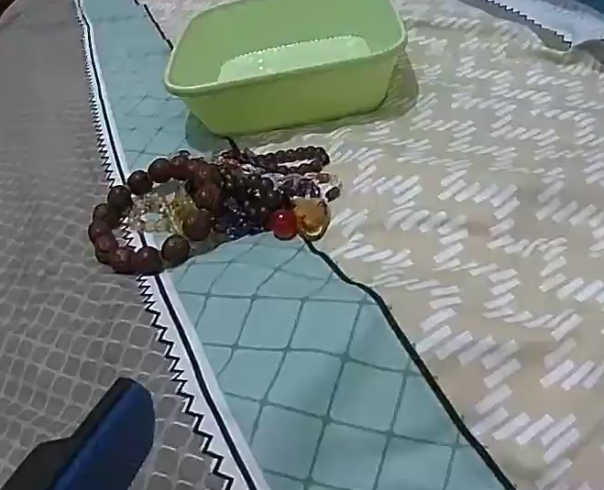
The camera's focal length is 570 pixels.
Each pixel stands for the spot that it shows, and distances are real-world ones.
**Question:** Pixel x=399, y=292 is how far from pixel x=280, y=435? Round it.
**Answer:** Close to 9 centimeters.

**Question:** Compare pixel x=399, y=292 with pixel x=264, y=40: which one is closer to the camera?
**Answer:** Pixel x=399, y=292 is closer.

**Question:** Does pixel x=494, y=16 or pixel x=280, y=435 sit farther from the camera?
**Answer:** Pixel x=494, y=16 is farther.

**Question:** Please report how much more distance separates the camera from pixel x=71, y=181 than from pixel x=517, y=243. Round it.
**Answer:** 13 centimeters more distance.

